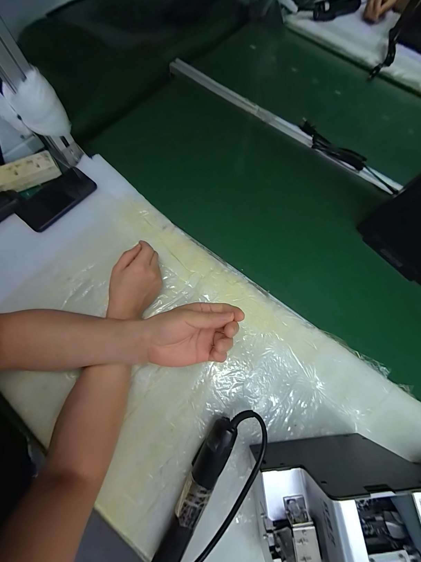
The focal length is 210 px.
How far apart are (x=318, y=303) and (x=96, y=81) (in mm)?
977

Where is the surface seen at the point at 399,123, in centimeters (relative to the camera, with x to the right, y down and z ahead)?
(55.3, -46.0, 62.3)

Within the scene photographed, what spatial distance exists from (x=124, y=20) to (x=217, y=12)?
0.35 m

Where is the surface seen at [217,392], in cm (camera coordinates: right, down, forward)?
(1.3, 18.9, 36.1)

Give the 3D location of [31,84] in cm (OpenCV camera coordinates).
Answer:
(-29.8, -32.6, 35.4)

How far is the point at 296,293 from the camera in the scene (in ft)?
2.64

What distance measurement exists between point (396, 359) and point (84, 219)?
882mm

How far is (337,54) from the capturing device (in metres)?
0.70

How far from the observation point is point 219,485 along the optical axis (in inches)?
12.85

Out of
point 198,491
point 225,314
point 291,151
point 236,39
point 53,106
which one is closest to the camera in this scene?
point 225,314

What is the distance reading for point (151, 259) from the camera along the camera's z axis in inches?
14.46

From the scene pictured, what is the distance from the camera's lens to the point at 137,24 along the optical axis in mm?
828

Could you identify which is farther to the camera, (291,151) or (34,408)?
(291,151)

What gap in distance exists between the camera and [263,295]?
421 millimetres

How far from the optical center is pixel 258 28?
0.76 meters

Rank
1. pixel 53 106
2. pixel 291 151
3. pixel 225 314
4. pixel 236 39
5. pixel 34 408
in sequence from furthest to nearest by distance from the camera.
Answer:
pixel 236 39
pixel 291 151
pixel 53 106
pixel 34 408
pixel 225 314

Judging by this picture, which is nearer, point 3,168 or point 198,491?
point 198,491

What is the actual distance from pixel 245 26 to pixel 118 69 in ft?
1.72

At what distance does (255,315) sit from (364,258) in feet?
1.75

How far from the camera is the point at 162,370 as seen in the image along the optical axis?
374mm

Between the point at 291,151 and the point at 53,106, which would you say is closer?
the point at 53,106

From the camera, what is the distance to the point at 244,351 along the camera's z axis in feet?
1.26

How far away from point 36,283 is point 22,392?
188mm
